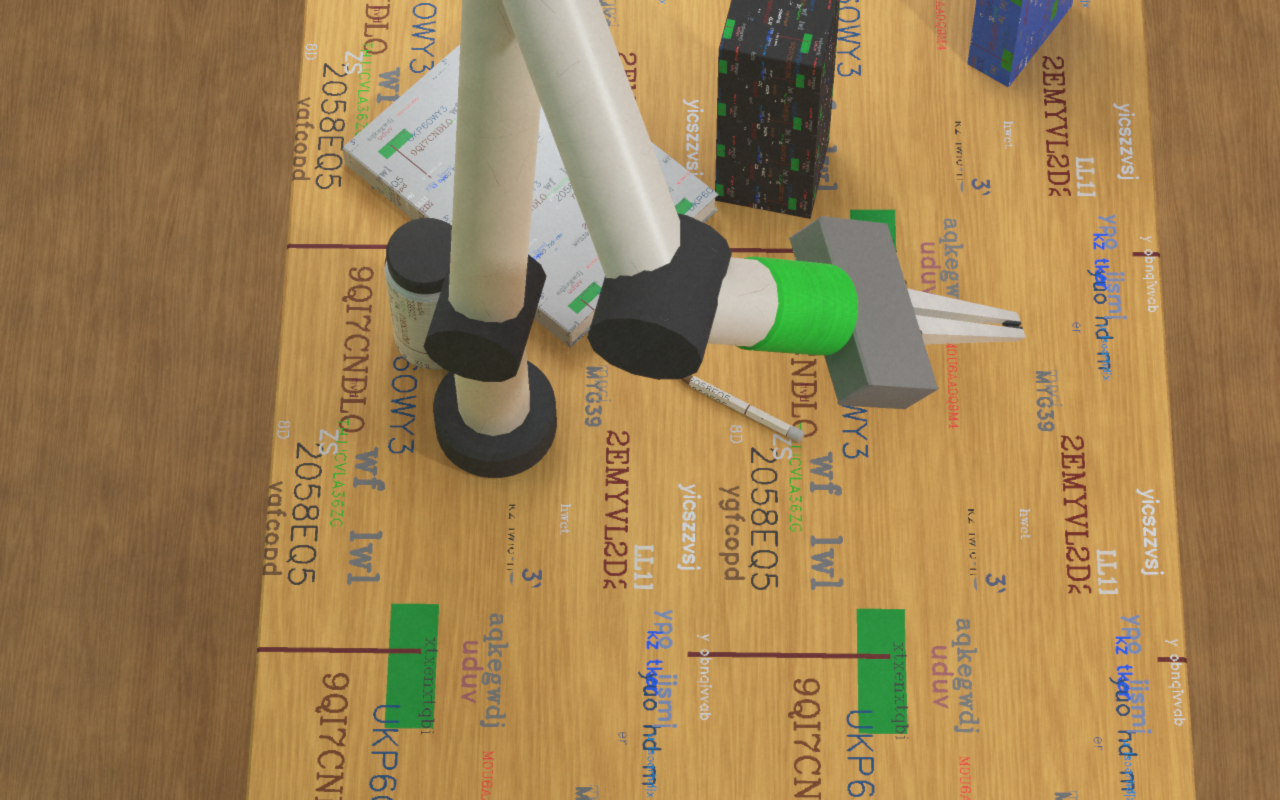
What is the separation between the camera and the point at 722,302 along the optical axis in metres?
1.937

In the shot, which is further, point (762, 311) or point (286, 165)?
point (286, 165)

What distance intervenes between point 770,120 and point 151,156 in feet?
3.834

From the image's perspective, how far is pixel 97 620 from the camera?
10.488 feet

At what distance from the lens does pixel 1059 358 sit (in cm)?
248.1

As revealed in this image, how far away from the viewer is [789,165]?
2.478m

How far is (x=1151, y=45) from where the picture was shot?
3493 mm

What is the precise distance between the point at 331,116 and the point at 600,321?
0.731 metres

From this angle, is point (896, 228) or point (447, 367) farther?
point (896, 228)

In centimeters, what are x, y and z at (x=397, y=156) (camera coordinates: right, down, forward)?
(-18.2, -18.3, 253.9)

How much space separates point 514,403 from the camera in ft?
7.825

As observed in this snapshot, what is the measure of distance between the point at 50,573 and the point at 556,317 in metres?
0.926

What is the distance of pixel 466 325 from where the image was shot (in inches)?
89.18

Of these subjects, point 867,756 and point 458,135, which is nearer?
point 458,135

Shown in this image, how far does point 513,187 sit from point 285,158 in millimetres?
1356

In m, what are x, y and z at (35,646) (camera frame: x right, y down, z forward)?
(-0.569, 0.232, 3.185)

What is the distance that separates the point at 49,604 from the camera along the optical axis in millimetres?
3205

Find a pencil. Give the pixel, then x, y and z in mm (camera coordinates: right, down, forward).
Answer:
(745, 408), at (76, 6, 2454)
